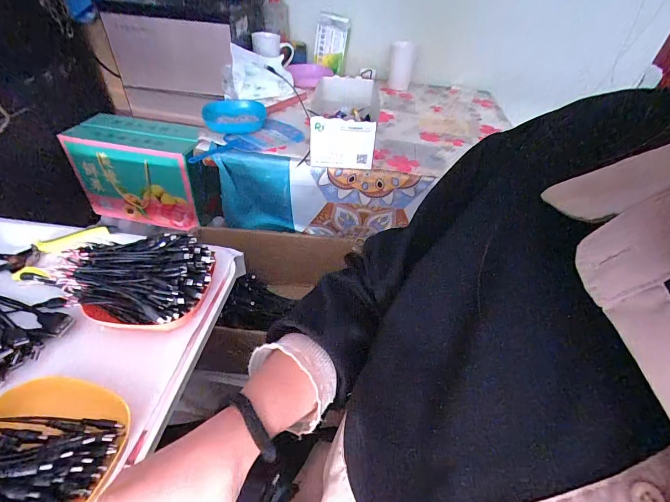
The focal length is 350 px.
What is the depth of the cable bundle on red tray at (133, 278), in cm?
42.3
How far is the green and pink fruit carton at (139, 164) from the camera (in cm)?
96.4
